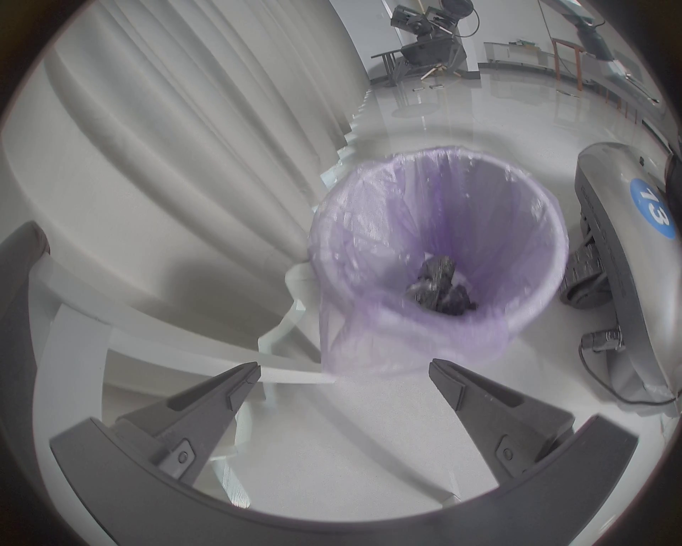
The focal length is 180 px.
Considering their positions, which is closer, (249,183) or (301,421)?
(301,421)

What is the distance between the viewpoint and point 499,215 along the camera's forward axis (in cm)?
15.5

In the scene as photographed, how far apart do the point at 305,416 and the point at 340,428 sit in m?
0.068

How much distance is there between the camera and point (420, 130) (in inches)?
22.92

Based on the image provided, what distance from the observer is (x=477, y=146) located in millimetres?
439

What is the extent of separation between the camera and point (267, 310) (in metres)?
0.450

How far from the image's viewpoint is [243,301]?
418 mm

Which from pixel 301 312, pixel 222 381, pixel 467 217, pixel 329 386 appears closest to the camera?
pixel 222 381

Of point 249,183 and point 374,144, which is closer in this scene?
point 249,183

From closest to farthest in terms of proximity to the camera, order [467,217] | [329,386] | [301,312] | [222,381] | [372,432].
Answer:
1. [222,381]
2. [467,217]
3. [372,432]
4. [329,386]
5. [301,312]

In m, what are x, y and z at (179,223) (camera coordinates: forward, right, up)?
(0.238, -0.259, 0.082)

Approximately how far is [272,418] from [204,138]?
0.537 meters

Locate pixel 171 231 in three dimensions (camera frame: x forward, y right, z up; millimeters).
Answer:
(229, -269, 66)

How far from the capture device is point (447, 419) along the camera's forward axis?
0.679 feet

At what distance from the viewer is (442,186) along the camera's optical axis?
20.1 centimetres

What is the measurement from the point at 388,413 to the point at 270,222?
46.8 cm

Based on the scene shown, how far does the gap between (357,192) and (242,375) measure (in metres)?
0.196

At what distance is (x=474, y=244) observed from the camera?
0.651 ft

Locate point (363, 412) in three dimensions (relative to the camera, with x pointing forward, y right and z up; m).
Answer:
(0.253, 0.039, -0.223)

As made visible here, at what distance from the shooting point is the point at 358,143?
67.5cm

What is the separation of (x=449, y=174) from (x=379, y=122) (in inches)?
31.95

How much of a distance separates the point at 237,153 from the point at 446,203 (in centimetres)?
37.0
